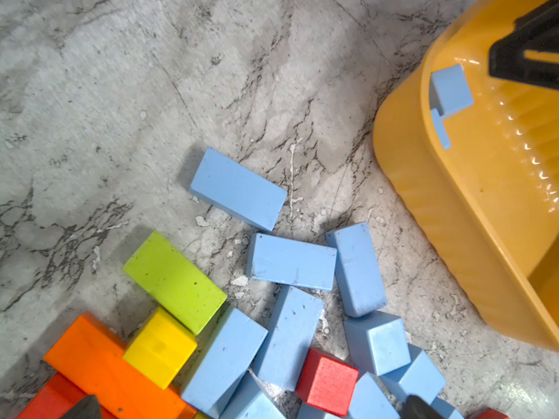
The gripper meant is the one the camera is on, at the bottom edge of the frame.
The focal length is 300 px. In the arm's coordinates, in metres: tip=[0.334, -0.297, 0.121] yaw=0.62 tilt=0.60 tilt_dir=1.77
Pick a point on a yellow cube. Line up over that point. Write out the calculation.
Yellow cube: pixel (158, 352)
Spot straight below the gripper: (201, 333)
Offset right in the picture ≈ -0.027 m
Offset up in the picture ≈ -0.002 m
Picture right, in the arm's axes = (cos(yaw), sin(yaw)) = (cos(0.62), sin(0.62)) = (0.814, 0.581)
Picture up, in the arm's axes = (-sin(yaw), cos(yaw)) = (-0.581, 0.814)
Move = offset right * picture right + offset up * picture up = -0.027 * (0.814, 0.581) + (-0.002) * (-0.581, 0.814) = (-0.021, -0.017) m
Target = tip + move = (0.334, -0.297) + (-0.021, -0.017) = (0.313, -0.314) m
Distance to move = sqrt((-0.021)^2 + (-0.017)^2) = 0.027 m
Lined up before the move (within 0.02 m)? 0.027 >= 0.02, so no
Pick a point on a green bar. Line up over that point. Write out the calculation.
Green bar: pixel (158, 267)
Spot straight below the gripper: (201, 333)
Offset right in the picture ≈ -0.028 m
Offset up in the picture ≈ 0.041 m
Picture right, in the arm's axes = (cos(yaw), sin(yaw)) = (cos(0.62), sin(0.62)) = (0.814, 0.581)
Picture up, in the arm's axes = (-sin(yaw), cos(yaw)) = (-0.581, 0.814)
Move = offset right * picture right + offset up * picture up = -0.028 * (0.814, 0.581) + 0.041 * (-0.581, 0.814) = (-0.047, 0.017) m
Target = tip + move = (0.334, -0.297) + (-0.047, 0.017) = (0.287, -0.280) m
Distance to move = sqrt((-0.047)^2 + 0.017^2) = 0.050 m
Lined up before the move (within 0.02 m)? 0.050 >= 0.02, so no
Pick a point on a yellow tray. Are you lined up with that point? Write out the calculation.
Yellow tray: pixel (538, 207)
Spot straight below the gripper: (201, 333)
Offset right in the picture ≈ 0.300 m
Offset up in the picture ≈ 0.088 m
Picture right, in the arm's axes = (cos(yaw), sin(yaw)) = (cos(0.62), sin(0.62)) = (0.814, 0.581)
Picture up, in the arm's axes = (-sin(yaw), cos(yaw)) = (-0.581, 0.814)
Move = offset right * picture right + offset up * picture up = 0.300 * (0.814, 0.581) + 0.088 * (-0.581, 0.814) = (0.193, 0.246) m
Target = tip + move = (0.334, -0.297) + (0.193, 0.246) = (0.527, -0.051) m
Distance to move = sqrt(0.193^2 + 0.246^2) = 0.313 m
Lined up (within 0.02 m)? 0.313 >= 0.02, so no
